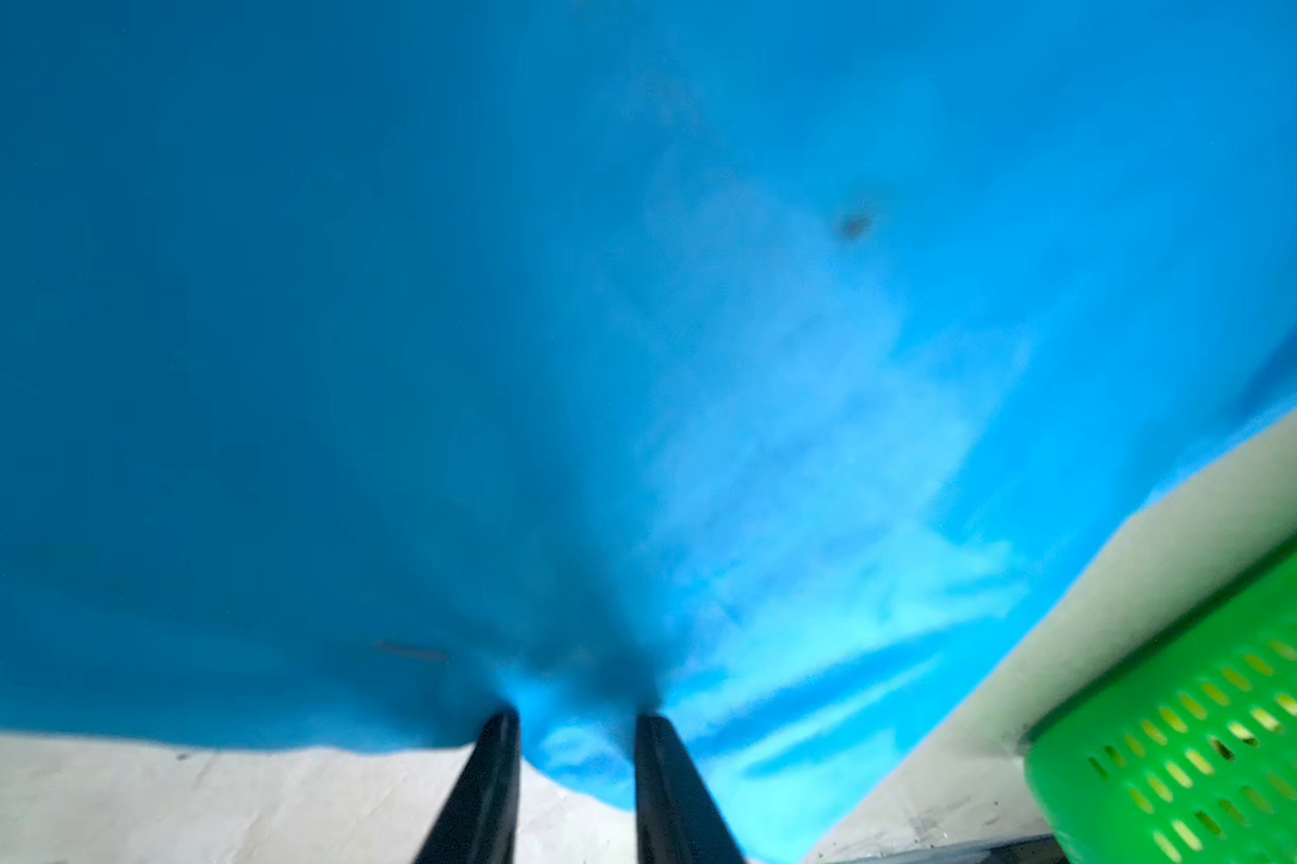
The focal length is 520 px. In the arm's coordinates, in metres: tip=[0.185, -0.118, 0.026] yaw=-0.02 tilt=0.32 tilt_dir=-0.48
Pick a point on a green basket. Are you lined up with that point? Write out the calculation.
Green basket: at (1189, 763)
Spot straight below the gripper: (577, 688)
Gap right in the image ≈ 0.197 m
Gap up in the image ≈ -0.081 m
Image right, in the arm's axes = (cos(yaw), sin(yaw)) = (cos(-0.02), sin(-0.02)) = (1.000, -0.020)
Image up, in the arm's axes = (-sin(yaw), cos(yaw)) = (0.020, 1.000)
Move = gap right · image right + gap up · image up = 0.197 · (1.000, -0.020) + (-0.081) · (0.020, 1.000) = (0.195, -0.085) m
New position = tip + move = (0.185, -0.118) + (0.195, -0.085) = (0.380, -0.203) m
Distance to move = √(0.195² + (-0.085)²) = 0.213 m
Lined up (within 0.02 m)? 0.213 ≥ 0.02, so no
